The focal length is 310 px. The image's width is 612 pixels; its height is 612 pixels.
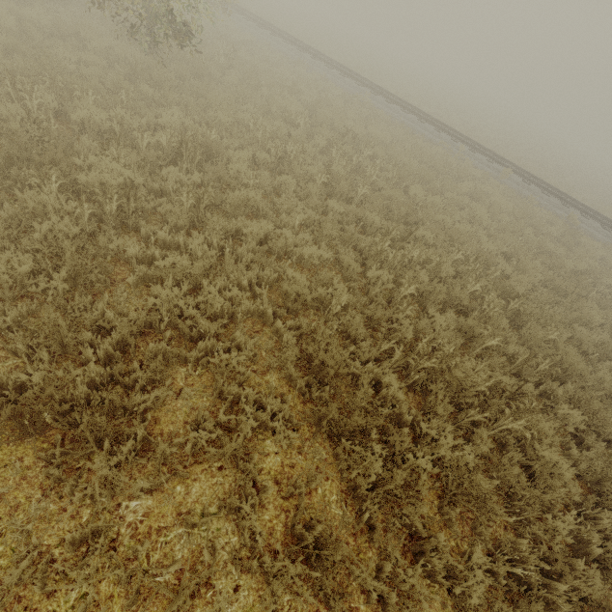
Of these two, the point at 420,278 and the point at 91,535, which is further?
the point at 420,278

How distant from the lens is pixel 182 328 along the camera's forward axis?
13.2 ft

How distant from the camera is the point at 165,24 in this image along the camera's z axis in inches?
298

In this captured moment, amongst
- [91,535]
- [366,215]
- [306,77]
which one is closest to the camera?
[91,535]

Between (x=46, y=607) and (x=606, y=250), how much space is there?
19.1 metres

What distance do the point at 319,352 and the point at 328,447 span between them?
1.18 meters

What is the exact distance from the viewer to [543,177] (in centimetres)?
2132

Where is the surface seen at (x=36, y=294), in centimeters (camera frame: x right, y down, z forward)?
(-322, -13, 369)

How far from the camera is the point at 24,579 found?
2274 mm

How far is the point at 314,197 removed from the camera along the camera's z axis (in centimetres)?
732

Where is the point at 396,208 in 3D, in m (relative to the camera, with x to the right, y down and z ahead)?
(2.48, -2.69, 8.49)

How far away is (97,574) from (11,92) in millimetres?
7927

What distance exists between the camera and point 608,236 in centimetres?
1485

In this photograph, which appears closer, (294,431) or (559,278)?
(294,431)

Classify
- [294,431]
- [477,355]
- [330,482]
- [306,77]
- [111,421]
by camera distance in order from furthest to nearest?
1. [306,77]
2. [477,355]
3. [294,431]
4. [330,482]
5. [111,421]

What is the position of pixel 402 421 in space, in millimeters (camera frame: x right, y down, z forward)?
(1364, 1642, 4391)

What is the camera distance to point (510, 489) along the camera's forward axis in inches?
160

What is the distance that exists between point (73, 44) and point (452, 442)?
43.1 ft

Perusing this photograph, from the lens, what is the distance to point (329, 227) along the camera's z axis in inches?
248

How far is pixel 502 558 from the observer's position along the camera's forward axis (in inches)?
139

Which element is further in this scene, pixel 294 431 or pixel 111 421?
pixel 294 431
